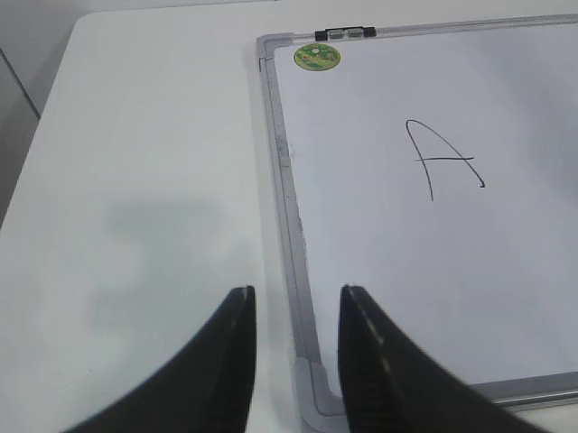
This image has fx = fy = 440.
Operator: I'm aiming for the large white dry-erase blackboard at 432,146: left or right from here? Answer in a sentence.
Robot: In this image, the large white dry-erase blackboard at 432,146 sits on the gripper's right.
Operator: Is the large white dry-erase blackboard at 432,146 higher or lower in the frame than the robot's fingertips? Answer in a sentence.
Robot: The large white dry-erase blackboard at 432,146 is higher in the frame.
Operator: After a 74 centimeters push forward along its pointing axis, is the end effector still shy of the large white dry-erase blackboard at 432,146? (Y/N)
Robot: N
